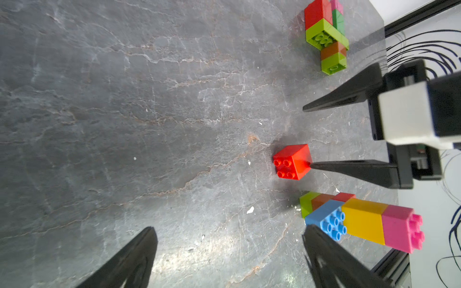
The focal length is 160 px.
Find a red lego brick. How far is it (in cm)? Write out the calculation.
Location: (293, 159)
Edge pixels: (276, 168), (311, 157)
Apparent size = sqrt((311 - 276)^2 + (168 - 157)^2) = 37 px
Real size: about 4.8 cm
Distance = focal length * real size / apparent size = 160 * 4.8 / 37 = 20.8 cm
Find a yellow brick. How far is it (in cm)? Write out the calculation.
Location: (362, 222)
Edge pixels: (361, 237), (367, 201)
Apparent size = sqrt((367 - 361)^2 + (237 - 201)^2) = 36 px
Real size: about 4.1 cm
Distance = focal length * real size / apparent size = 160 * 4.1 / 36 = 18.2 cm
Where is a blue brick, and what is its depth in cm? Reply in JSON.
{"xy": [327, 217], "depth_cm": 18.5}
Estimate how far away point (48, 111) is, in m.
0.109
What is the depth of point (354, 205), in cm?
20.0
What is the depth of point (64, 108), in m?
0.114
